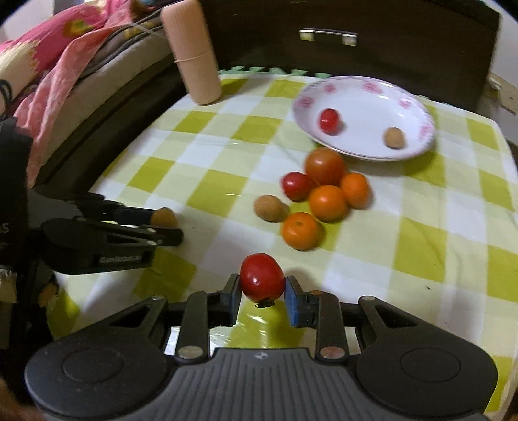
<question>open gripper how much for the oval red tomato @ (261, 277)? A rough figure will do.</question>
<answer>Around 31 mm, I'd say.</answer>
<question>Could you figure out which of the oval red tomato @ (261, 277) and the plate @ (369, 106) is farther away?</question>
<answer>The plate is further away.</answer>
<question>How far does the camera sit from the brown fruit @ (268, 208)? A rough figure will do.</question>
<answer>Depth: 226 mm.</answer>
